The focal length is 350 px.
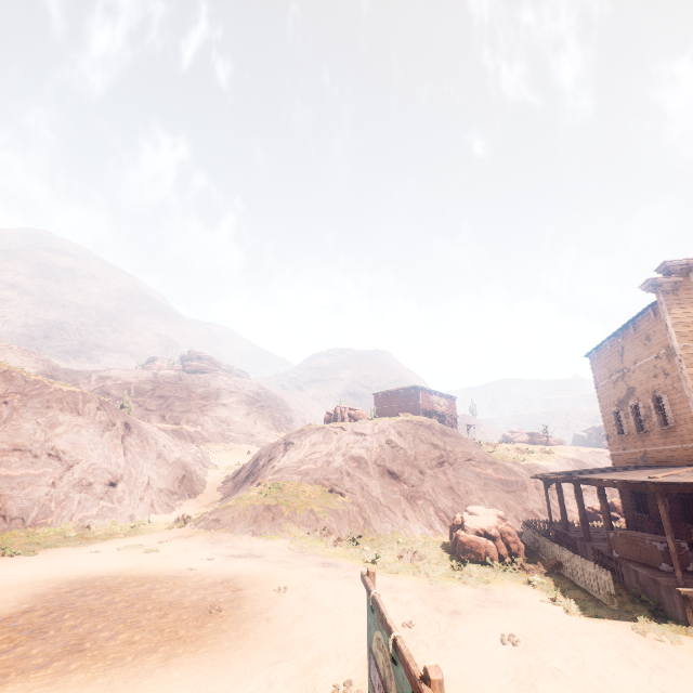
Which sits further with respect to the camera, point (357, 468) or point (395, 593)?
point (357, 468)

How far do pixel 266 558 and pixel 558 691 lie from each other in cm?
1224

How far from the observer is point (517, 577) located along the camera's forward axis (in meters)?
12.8

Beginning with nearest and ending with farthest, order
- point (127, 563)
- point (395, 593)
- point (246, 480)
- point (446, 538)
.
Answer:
point (395, 593) → point (127, 563) → point (446, 538) → point (246, 480)

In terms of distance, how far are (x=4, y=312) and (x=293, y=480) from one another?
86.6m

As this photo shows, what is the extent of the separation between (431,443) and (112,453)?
24726 millimetres

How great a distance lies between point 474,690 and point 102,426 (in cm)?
3018

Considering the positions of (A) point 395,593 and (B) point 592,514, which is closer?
(A) point 395,593

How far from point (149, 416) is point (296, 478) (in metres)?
39.3

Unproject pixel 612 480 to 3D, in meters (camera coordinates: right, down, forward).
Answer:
(8.90, 4.48, 11.60)

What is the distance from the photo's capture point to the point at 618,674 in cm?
711

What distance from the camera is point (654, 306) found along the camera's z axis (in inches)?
619

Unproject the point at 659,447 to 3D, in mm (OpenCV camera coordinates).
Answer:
(14489, 4680, 16016)

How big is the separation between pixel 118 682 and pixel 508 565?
43.9ft

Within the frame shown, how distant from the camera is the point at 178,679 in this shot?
6699 millimetres

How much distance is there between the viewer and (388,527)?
68.8ft

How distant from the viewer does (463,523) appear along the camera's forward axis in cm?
1631

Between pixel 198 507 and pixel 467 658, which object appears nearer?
pixel 467 658

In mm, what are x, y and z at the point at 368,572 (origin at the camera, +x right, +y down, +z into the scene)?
(349, 3545, 5441)

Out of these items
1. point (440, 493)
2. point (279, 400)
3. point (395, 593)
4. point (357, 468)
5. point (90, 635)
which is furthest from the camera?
point (279, 400)

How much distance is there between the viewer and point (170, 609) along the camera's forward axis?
994cm

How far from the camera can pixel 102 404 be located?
97.7 ft

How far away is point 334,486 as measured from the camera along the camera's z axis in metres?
24.1
